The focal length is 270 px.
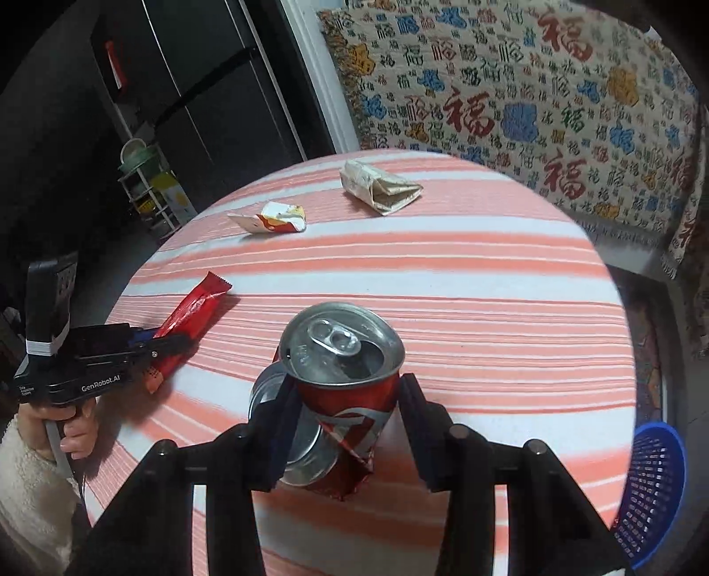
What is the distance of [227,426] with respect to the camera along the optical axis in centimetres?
16.7

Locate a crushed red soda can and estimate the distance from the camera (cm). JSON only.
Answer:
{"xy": [344, 381], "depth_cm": 9.3}

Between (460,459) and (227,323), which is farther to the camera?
(227,323)

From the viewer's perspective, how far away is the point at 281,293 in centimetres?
24.0

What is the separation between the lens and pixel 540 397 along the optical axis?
12.7 cm

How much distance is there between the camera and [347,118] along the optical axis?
0.59 m

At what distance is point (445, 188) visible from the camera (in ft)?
0.95

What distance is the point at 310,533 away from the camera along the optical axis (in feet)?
0.37

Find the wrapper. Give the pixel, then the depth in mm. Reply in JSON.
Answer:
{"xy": [191, 306], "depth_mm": 216}

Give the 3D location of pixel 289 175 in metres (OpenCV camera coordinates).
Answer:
(-0.109, -0.236, 0.440)

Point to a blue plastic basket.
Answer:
(652,488)

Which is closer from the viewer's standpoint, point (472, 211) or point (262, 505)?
point (262, 505)

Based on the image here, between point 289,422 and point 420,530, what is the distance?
0.10m

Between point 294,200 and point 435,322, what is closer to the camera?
point 435,322

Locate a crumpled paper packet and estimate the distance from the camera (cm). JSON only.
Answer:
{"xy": [381, 186], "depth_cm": 25.8}

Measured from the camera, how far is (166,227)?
68.28 inches

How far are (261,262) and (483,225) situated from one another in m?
0.23

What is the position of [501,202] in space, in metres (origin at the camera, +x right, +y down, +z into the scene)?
(0.167, -0.115, 0.250)

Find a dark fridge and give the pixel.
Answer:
(200, 80)

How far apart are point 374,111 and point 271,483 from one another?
74.2 cm

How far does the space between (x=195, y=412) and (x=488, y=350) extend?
22.1 cm

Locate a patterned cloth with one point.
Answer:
[532, 89]

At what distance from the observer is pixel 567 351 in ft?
0.45
